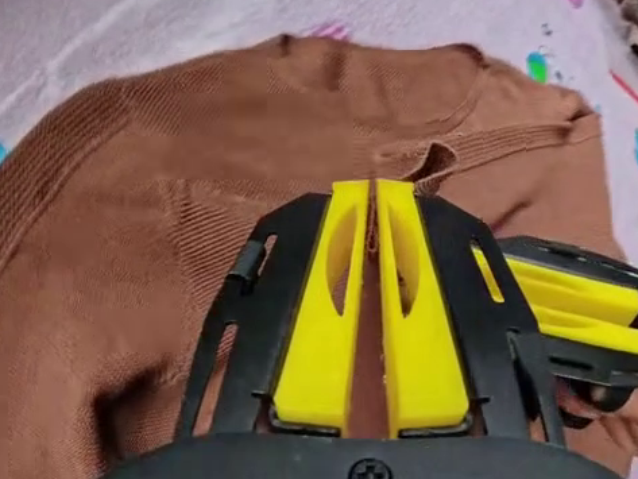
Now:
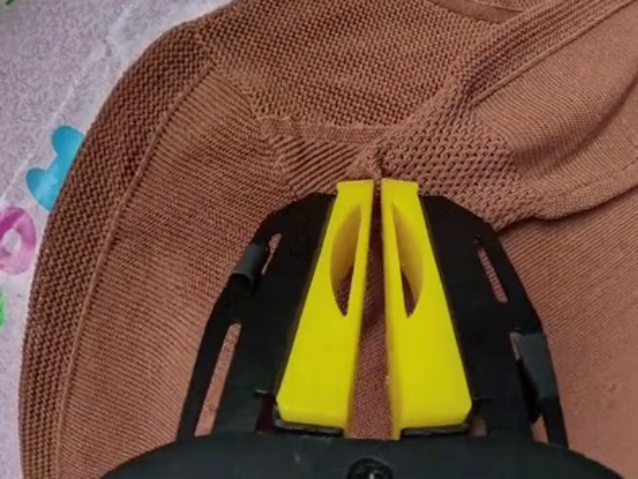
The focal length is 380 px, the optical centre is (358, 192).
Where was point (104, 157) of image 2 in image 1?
[22, 176]
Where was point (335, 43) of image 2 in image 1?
[235, 125]
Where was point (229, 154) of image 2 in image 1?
[127, 200]
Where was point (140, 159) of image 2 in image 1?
[52, 186]
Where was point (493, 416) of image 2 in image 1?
on the gripper
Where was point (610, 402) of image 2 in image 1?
hidden
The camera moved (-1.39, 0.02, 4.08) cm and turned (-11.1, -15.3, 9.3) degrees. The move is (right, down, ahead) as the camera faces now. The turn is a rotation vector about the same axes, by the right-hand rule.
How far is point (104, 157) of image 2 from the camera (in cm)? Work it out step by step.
In image 1: (22, 176)
Lens distortion: too large to triangulate
Depth by eye ~ 17.5 cm
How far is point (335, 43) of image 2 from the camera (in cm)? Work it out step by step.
In image 1: (235, 125)
Lens distortion: too large to triangulate
Depth by eye ~ 20.6 cm
